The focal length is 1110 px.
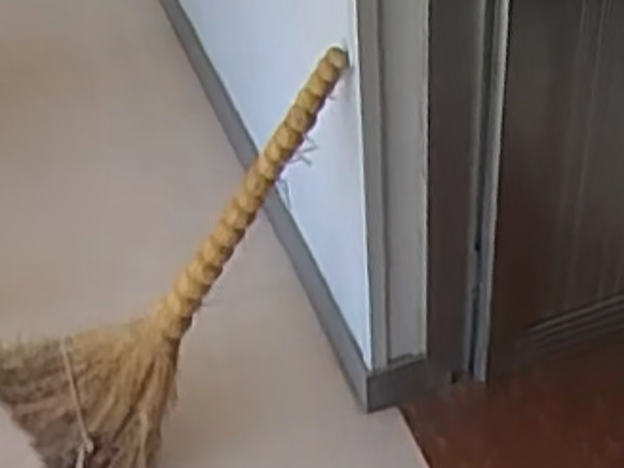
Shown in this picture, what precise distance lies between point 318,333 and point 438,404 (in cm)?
21.8

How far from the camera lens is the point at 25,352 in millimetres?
1793

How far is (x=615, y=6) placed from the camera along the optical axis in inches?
56.56

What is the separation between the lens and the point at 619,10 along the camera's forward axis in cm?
144.4

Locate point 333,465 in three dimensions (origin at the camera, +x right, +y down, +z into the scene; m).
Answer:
(0.034, 0.340, 1.634)

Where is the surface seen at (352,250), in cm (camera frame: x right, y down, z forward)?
(6.1, 2.3, 158.7)

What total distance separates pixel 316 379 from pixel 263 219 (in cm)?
28.8

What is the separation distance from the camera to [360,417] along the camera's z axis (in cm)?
172.7

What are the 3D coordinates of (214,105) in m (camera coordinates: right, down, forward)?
(-0.205, -0.277, 2.433)

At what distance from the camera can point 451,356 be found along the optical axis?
1.713m

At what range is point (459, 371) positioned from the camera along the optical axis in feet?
5.690

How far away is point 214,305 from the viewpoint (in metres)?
1.719

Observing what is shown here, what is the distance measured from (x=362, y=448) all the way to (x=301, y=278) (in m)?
0.271

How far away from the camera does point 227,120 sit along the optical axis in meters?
2.420

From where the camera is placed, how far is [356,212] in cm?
152.4
